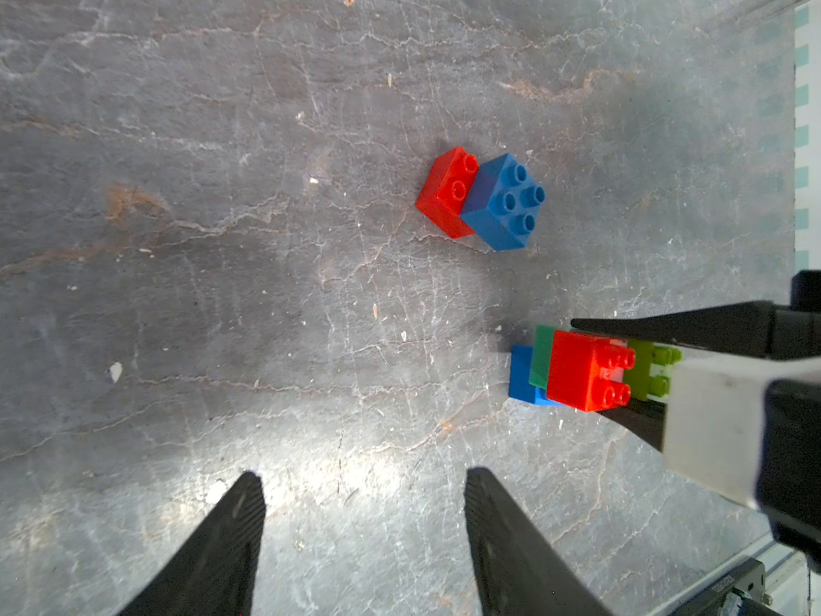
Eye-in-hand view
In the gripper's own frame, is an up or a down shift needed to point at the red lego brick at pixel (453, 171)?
Up
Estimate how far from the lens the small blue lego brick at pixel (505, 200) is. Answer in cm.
16.3 cm
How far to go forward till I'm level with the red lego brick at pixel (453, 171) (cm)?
12.3 cm
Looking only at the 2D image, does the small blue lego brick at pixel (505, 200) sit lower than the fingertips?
No
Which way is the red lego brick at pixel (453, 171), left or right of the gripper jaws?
Right
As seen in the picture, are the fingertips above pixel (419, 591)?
Yes
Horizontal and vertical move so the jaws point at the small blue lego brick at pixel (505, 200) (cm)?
6.8 cm to the right and 5.2 cm up
